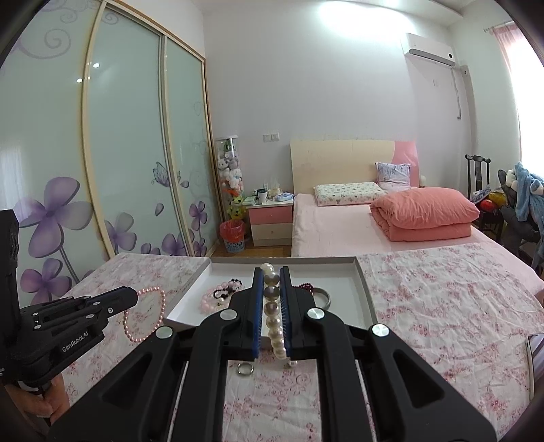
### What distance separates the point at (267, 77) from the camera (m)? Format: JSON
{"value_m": 1.932}

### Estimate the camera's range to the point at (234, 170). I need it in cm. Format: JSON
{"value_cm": 214.1}

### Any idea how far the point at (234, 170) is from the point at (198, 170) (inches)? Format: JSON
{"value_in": 15.4}

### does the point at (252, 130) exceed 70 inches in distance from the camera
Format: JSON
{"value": true}

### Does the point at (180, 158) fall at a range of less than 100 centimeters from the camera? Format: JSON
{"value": false}

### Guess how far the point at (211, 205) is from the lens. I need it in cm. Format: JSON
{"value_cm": 222.3}

